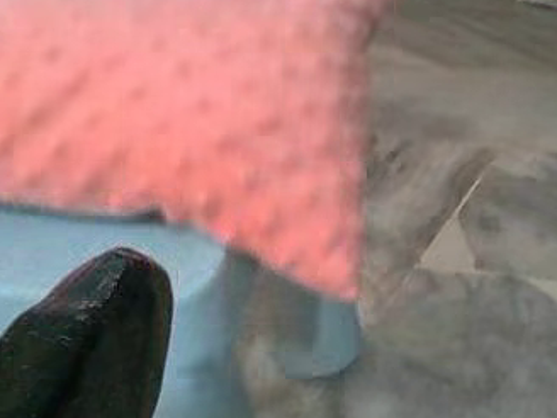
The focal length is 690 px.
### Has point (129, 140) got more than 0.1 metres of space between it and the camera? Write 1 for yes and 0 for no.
1

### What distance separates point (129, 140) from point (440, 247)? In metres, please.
0.600

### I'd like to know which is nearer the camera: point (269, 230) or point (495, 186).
point (269, 230)

